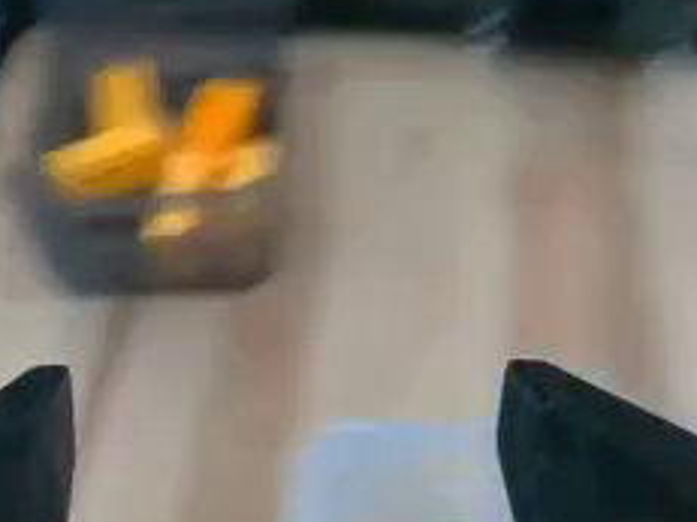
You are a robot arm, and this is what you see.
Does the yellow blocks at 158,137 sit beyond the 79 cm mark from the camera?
no
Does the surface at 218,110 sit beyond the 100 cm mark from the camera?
no
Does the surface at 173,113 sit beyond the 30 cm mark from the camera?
yes
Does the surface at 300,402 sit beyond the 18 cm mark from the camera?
yes
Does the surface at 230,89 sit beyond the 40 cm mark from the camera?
yes
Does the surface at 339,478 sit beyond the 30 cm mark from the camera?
yes
